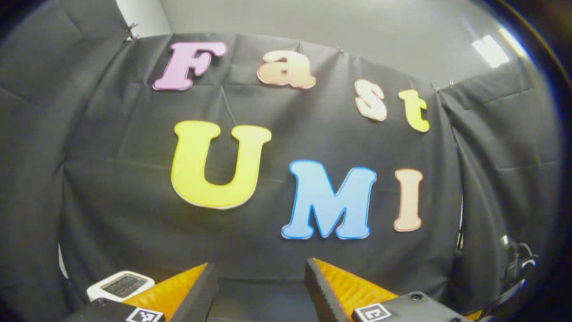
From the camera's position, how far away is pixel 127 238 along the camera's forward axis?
519mm

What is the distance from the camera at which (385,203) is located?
776 mm

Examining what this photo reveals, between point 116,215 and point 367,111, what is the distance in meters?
1.159

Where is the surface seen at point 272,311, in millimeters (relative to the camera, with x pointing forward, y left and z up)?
(357, 15, -400)

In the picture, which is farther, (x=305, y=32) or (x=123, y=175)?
(x=305, y=32)

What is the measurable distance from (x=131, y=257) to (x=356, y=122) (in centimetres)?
110.8

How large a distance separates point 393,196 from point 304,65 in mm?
783

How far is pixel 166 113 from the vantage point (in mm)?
692

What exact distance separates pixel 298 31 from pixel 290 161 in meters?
1.874

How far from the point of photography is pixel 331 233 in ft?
2.320

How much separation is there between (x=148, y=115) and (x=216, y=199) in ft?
1.591

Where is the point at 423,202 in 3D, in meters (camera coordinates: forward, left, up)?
(0.821, -0.692, -0.211)

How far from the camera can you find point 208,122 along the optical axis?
28.69 inches

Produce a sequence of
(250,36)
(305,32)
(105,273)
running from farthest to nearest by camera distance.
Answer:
(305,32) > (250,36) > (105,273)

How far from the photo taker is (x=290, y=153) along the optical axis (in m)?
0.758

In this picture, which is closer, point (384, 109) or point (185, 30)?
point (384, 109)

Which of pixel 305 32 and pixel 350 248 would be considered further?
pixel 305 32

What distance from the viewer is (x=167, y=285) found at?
9.1 cm

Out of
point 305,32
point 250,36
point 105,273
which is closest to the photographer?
point 105,273

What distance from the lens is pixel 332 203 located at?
0.732m

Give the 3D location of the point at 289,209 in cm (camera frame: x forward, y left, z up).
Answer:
(70.5, -1.5, -19.4)

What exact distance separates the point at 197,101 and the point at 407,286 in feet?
4.455

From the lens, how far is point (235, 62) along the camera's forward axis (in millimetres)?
819
